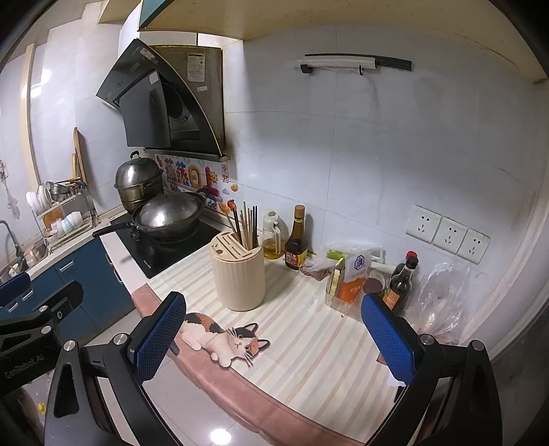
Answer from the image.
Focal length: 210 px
the surface at x=338, y=234 depth estimate = 67.1 centimetres
the surface at x=129, y=306 depth estimate = 132.4 centimetres
the surface at x=211, y=361 depth estimate = 45.8 centimetres
the surface at x=159, y=142 depth estimate = 68.2 centimetres
the surface at x=340, y=239 depth estimate = 67.5 centimetres
the surface at x=166, y=127 depth estimate = 60.5 centimetres
